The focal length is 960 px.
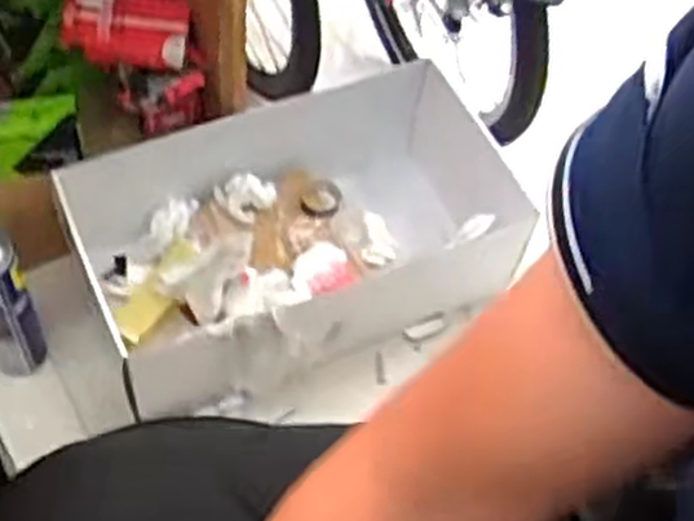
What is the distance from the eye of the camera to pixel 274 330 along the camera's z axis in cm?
102.0

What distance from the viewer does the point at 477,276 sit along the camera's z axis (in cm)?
114.9

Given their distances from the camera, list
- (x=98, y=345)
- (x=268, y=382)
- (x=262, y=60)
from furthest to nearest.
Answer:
1. (x=262, y=60)
2. (x=98, y=345)
3. (x=268, y=382)

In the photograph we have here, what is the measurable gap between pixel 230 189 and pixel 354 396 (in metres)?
0.31

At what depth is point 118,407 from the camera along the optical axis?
3.844ft

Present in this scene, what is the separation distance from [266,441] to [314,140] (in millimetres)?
742

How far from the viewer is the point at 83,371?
3.859 ft

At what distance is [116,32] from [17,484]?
0.65 m

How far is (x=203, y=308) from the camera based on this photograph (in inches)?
44.27

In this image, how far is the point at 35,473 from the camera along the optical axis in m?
0.58

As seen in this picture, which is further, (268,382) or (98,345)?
(98,345)

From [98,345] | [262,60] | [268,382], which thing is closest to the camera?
[268,382]

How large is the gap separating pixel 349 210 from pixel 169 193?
24.2cm

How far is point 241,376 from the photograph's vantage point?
1.06 m

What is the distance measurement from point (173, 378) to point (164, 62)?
370 millimetres

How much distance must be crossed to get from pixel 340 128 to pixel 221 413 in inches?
16.02

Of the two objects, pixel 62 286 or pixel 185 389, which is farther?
pixel 62 286

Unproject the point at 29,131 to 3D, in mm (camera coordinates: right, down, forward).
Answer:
(-376, -153, 1105)

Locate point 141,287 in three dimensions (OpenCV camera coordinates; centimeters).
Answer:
(-26.1, 3.5, 119.9)

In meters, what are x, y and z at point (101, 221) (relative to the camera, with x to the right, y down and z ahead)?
(-0.311, -0.049, 1.190)

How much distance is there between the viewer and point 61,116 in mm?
1115

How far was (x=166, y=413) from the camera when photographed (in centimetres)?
111.8
